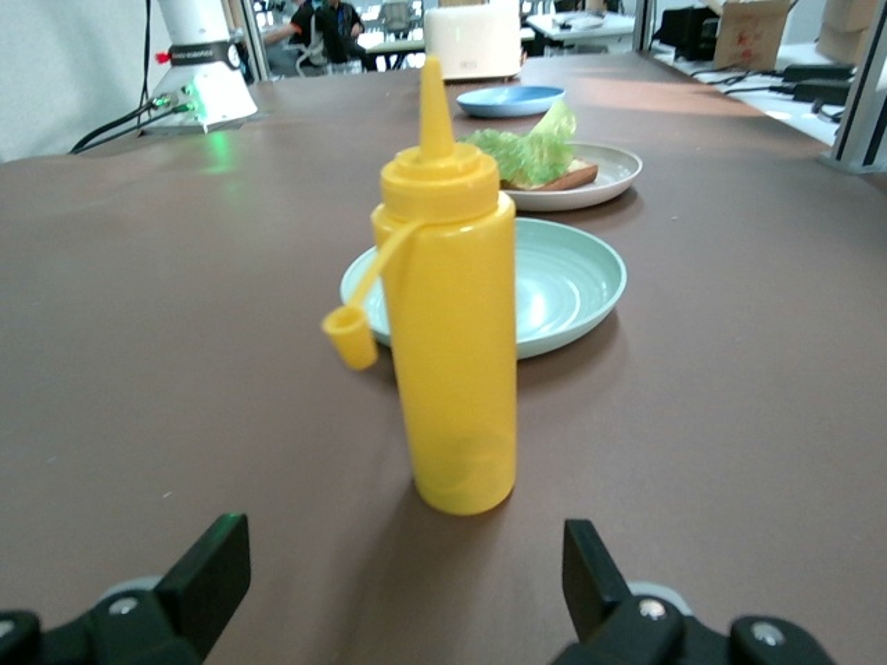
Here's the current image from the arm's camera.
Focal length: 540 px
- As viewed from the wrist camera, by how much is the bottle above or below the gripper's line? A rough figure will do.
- up 0.09 meters
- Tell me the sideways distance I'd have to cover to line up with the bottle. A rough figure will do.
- right 0.01 meters
